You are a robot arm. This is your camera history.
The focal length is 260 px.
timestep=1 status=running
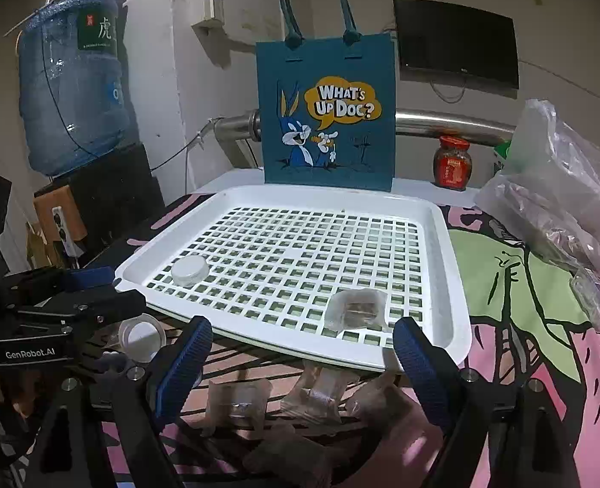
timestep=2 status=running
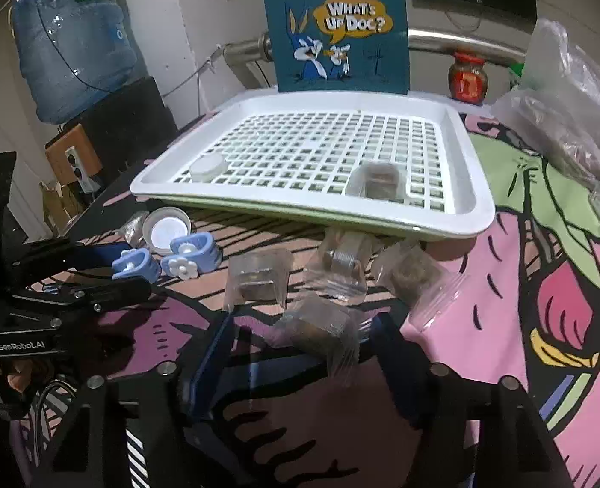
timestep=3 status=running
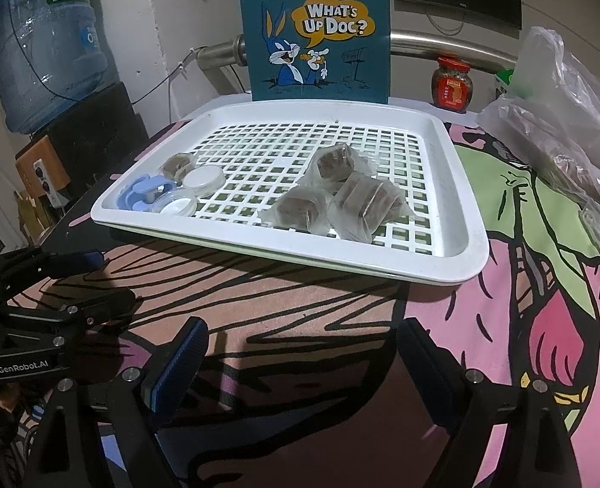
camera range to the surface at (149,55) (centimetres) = 37.8
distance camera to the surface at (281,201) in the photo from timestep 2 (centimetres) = 15.6
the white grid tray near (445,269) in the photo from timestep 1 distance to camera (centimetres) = 19.5
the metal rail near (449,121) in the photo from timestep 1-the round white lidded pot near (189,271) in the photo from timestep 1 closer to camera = round white lidded pot
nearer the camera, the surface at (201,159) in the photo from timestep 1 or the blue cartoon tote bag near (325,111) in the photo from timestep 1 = blue cartoon tote bag near (325,111) in the photo from timestep 1
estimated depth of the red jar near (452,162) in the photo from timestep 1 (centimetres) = 42.6
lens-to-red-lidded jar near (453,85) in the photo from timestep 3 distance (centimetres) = 35.0
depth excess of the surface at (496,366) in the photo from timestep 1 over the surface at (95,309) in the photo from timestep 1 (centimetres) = 2.1
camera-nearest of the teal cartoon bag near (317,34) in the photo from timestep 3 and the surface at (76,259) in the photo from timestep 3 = surface at (76,259) in the photo from timestep 3
